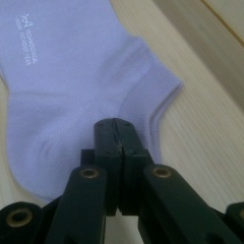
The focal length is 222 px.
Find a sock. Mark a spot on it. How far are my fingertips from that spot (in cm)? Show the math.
Where the fingertips would meet: at (108, 134), depth ≈ 11.2 cm
Sock: at (70, 86), depth ≈ 12.0 cm
Forward = object depth - fingertip depth = 12.0 - 11.2 = 0.8 cm
Right of the fingertips ≈ -2.0 cm
Down from the fingertips ≈ -2.6 cm
Straight-line distance = √(forward² + right² + down²) = √(0.8² + (-2.0)² + (-2.6)²) = 3.4 cm
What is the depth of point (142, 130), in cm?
10.2
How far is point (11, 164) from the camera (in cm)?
11.4
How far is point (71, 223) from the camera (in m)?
0.049
